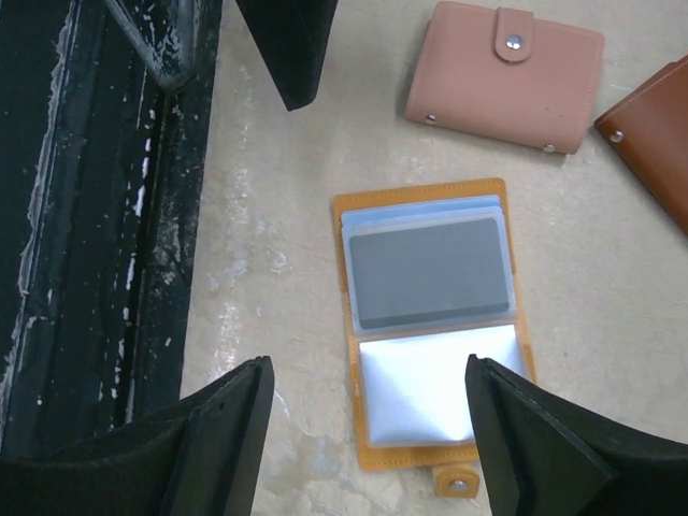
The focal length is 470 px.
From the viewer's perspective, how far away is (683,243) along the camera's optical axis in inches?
10.49

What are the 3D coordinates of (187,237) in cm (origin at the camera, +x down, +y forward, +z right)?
(-1.3, 29.7, -9.6)

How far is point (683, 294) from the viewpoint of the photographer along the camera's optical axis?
26.2 centimetres

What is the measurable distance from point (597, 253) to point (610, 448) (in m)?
0.236

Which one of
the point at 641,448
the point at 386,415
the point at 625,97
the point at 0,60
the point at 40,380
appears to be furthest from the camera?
the point at 0,60

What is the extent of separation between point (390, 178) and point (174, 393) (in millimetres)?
183

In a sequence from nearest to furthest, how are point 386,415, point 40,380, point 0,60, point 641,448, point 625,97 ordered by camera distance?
point 641,448 < point 386,415 < point 625,97 < point 40,380 < point 0,60

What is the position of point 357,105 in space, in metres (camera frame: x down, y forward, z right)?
(-0.097, 0.299, 0.009)

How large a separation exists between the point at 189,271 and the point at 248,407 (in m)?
0.190

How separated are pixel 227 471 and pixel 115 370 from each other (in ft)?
0.696

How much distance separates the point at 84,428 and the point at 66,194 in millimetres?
143

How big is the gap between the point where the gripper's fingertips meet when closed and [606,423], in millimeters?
75

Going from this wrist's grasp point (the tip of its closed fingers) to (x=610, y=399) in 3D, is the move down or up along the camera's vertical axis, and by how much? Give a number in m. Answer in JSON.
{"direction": "down", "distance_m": 0.044}

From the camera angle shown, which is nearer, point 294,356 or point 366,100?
point 294,356

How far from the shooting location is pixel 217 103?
0.308 metres

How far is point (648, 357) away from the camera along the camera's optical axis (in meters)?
0.259

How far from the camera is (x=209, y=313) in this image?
287 mm

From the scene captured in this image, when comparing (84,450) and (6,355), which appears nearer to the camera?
(84,450)

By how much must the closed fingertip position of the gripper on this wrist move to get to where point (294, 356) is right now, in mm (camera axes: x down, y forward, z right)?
(21, 133, -37)

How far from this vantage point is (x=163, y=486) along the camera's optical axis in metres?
0.074

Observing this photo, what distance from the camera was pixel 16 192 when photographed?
0.990ft

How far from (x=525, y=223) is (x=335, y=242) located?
0.116m

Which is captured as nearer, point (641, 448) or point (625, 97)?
point (641, 448)

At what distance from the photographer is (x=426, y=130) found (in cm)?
29.2

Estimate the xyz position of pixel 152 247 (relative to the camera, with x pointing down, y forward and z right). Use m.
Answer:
(-0.006, 0.298, -0.119)

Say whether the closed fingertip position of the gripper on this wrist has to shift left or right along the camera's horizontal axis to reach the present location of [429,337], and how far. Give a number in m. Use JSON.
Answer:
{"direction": "right", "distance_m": 0.041}

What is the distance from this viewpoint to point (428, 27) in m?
0.281
